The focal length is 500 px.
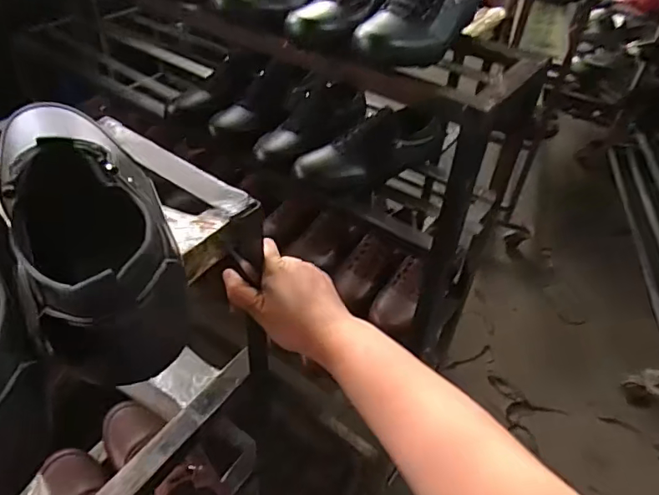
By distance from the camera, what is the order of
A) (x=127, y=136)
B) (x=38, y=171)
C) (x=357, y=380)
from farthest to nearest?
(x=127, y=136) > (x=357, y=380) > (x=38, y=171)

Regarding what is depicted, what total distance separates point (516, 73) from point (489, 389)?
1.428 meters

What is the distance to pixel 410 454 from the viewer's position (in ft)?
1.179

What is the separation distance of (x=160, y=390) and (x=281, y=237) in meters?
0.496

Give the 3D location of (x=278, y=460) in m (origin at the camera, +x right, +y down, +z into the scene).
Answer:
(-0.146, 0.608, 1.424)

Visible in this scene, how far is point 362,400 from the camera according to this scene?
0.384 meters

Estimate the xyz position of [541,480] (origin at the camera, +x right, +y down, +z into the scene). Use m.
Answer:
(0.136, 0.149, 0.320)

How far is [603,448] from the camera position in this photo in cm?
169.2

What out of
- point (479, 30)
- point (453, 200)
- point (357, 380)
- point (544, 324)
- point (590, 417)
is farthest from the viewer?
point (544, 324)

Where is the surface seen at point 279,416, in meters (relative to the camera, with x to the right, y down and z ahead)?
(-0.147, 0.498, 1.467)

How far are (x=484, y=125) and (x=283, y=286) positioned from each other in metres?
0.300

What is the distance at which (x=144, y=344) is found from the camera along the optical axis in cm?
29.1

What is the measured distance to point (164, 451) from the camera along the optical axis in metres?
0.493

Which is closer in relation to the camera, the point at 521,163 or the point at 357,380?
the point at 357,380

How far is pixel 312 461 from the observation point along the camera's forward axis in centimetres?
141.6

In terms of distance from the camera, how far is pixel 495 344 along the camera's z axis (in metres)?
2.045

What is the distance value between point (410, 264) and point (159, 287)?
682mm

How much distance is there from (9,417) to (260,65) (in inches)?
32.76

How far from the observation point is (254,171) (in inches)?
40.23

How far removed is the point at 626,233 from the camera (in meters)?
2.397

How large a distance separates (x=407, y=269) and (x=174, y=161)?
571 mm

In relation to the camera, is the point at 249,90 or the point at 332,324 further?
the point at 249,90

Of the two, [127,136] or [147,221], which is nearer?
[147,221]
